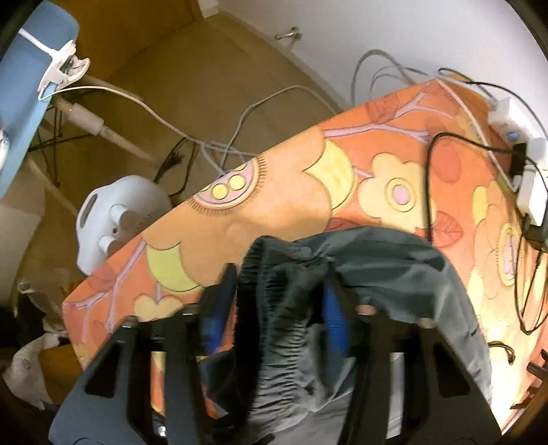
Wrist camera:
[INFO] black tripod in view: false
[INFO] the dark grey pants at pixel <394, 260> depth value (centimeters): 11.8
[INFO] can see the orange flowered tablecloth: true
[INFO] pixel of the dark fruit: no dark fruit in this image
